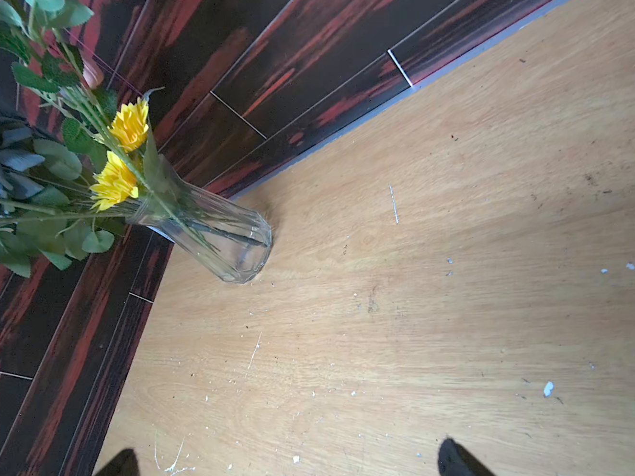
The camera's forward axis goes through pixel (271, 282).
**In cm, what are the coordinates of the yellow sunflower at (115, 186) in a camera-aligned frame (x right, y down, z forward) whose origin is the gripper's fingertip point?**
[-19.0, -15.1, 27.0]

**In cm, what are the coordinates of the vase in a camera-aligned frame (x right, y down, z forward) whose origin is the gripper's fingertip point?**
[-8.3, -11.1, 33.8]

